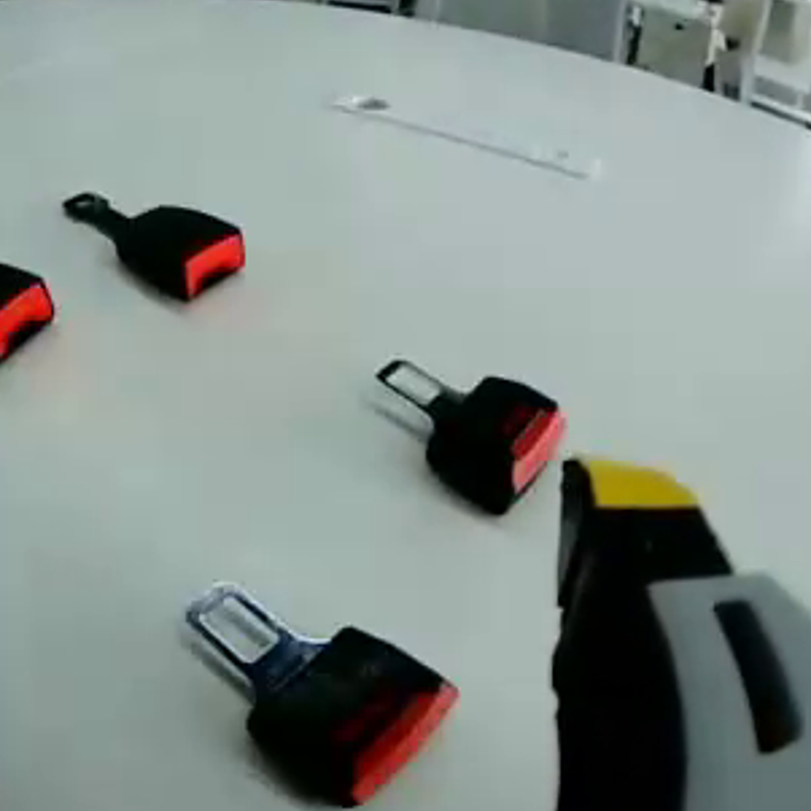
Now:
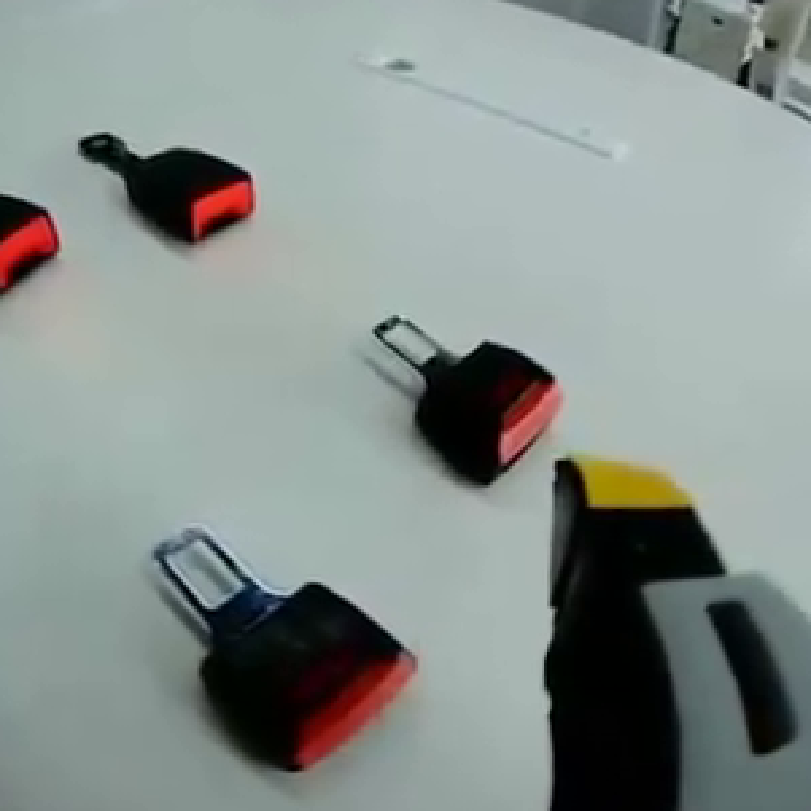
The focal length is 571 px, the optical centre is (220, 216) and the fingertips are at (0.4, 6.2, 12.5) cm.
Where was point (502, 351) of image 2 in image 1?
[505, 384]
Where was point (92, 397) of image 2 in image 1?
[104, 462]
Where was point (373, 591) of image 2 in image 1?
[402, 627]
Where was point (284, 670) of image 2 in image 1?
[331, 714]
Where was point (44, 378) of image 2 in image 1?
[52, 446]
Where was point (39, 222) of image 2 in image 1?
[33, 289]
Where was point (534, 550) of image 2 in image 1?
[544, 564]
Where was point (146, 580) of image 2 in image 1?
[181, 641]
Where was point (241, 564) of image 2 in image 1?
[273, 616]
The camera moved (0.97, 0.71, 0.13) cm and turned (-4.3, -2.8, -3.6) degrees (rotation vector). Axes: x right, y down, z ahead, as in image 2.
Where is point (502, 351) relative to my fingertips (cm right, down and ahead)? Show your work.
Same point in image 1: (505, 384)
Lens distortion: too large to triangulate
Depth ≈ 21.0 cm
Right of the camera ≈ 11.6 cm
Down from the camera ≈ 5.6 cm
From the fingertips = (right, down, depth) - fingertips = (11.6, 5.6, 21.0) - (0.4, 6.2, 12.5) = (11.2, -0.6, 8.5) cm
Would closing now pinch that exact spot? no
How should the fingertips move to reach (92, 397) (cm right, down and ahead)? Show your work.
Same point in image 1: (104, 462)
Lens distortion: too large to triangulate
Depth ≈ 22.8 cm
Right of the camera ≈ -5.4 cm
Down from the camera ≈ 7.6 cm
From the fingertips = (right, down, depth) - fingertips = (-5.4, 7.6, 22.8) - (0.4, 6.2, 12.5) = (-5.8, 1.4, 10.3) cm
Would closing now pinch that exact spot? no
